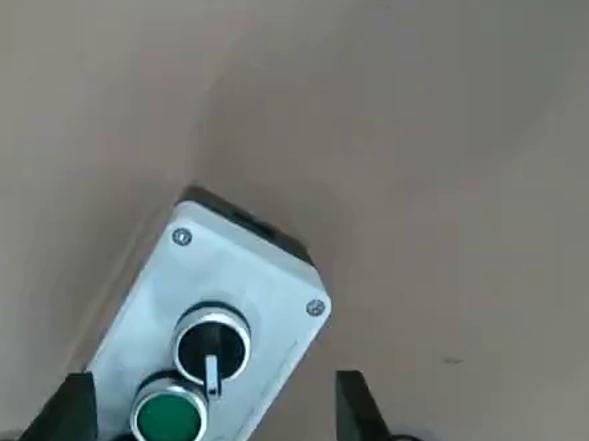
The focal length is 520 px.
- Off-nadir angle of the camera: 16 deg
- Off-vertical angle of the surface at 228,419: 84 deg
